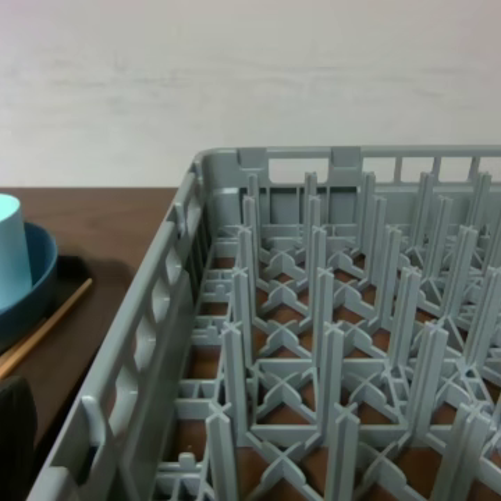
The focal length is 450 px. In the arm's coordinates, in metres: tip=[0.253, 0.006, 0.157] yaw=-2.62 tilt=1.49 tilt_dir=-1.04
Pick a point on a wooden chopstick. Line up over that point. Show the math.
Wooden chopstick: at (14, 355)
Spot straight below the gripper: below the picture
Gap right in the picture ≈ -0.199 m
Gap up in the picture ≈ 0.183 m
Picture right, in the arm's axes = (cos(yaw), sin(yaw)) = (cos(-2.62), sin(-2.62)) = (-0.867, -0.498)
Picture up, in the arm's axes = (-sin(yaw), cos(yaw)) = (0.498, -0.867)
Move = gap right × picture right + gap up × picture up = -0.199 × (-0.867, -0.498) + 0.183 × (0.498, -0.867) = (0.264, -0.060) m
Goal = tip + move = (0.253, 0.006) + (0.264, -0.060) = (0.517, -0.054) m
Length of the move = √(0.264² + (-0.060)²) = 0.271 m
Lined up before the move (within 0.02 m)? 0.271 ≥ 0.02, so no
